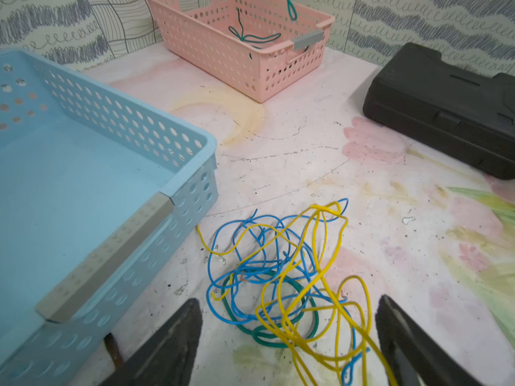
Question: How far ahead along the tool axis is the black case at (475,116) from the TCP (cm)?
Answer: Roughly 23.0cm.

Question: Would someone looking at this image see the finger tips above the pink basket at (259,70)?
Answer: No.

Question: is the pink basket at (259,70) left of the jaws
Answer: Yes.

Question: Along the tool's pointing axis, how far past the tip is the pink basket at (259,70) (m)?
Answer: Roughly 0.296m.

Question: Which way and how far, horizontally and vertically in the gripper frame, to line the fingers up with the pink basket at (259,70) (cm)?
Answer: Left 4.3cm and up 8.7cm.

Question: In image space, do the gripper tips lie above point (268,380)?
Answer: Yes.

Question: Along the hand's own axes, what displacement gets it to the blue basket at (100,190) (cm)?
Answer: Left 21.0cm, down 2.4cm and forward 15.3cm.

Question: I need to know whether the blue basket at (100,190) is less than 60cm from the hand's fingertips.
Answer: Yes.

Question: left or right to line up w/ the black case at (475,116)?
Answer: Right.

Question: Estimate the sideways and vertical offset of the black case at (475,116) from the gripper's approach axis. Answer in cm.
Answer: Right 24.3cm and up 3.7cm.

